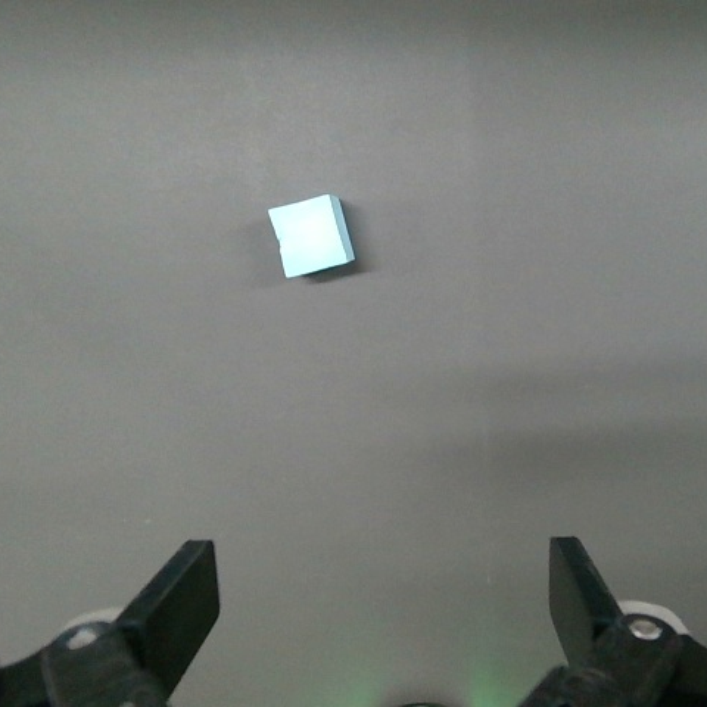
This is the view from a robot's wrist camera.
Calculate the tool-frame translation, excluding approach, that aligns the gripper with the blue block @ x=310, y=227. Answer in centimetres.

Left by 9 centimetres and up by 15 centimetres

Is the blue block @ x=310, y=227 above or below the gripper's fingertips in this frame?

Above

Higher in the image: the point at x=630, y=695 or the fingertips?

The fingertips

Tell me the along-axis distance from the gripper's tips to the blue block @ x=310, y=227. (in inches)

Approx. 14 inches

